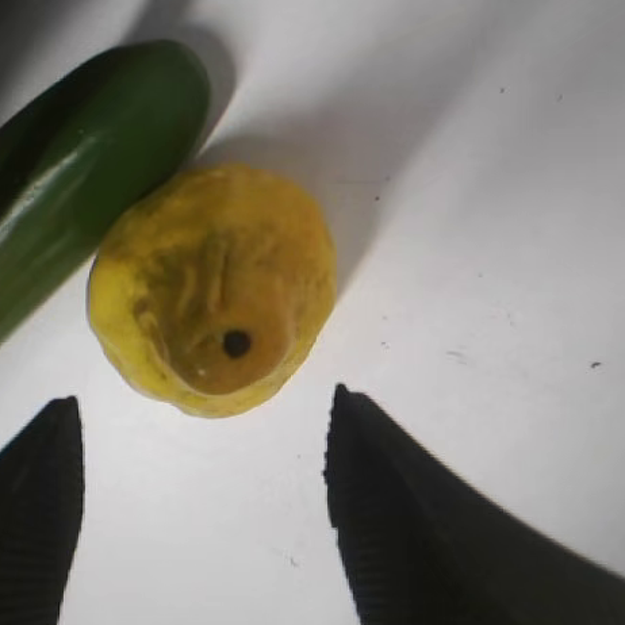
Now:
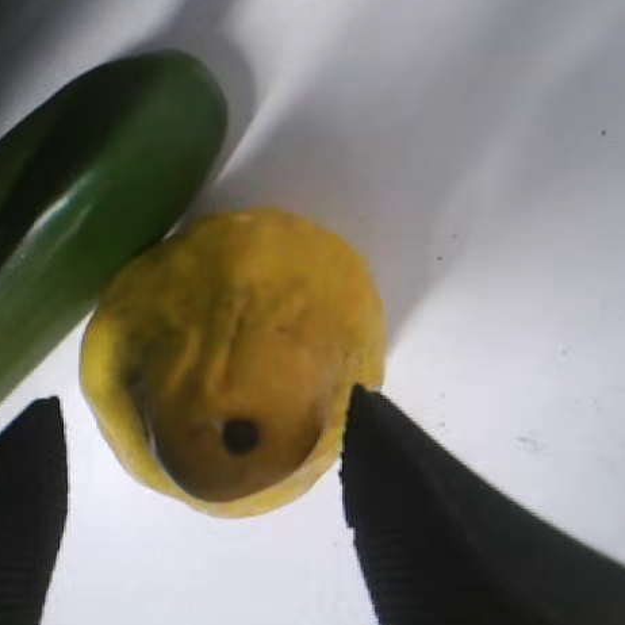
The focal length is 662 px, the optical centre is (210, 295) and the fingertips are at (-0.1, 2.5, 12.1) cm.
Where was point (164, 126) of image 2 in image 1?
[158, 93]
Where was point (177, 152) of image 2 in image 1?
[169, 115]
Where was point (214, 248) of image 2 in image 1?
[198, 199]
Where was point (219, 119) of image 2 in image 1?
[204, 94]
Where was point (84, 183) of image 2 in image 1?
[91, 141]
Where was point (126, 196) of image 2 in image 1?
[125, 153]
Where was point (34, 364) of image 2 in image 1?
[44, 297]
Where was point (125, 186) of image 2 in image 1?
[124, 143]
